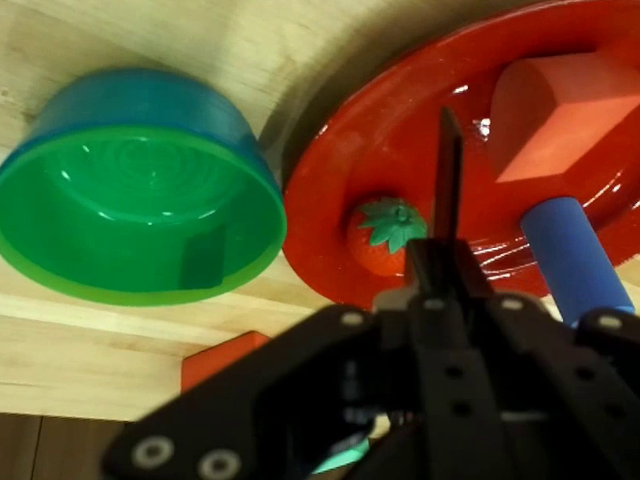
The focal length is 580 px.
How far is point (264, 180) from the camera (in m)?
0.23
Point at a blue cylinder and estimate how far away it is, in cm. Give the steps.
Location: (576, 268)
Edge pixels: (544, 276), (603, 249)
Size in pixels = sqrt((603 - 544)**2 + (276 - 249)**2) = 65 px
True size ~ 3.6 cm
Depth = focal length * true size / size in pixels = 580 * 3.6 / 65 = 32.1 cm
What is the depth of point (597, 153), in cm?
32.9
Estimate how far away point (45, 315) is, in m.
0.38
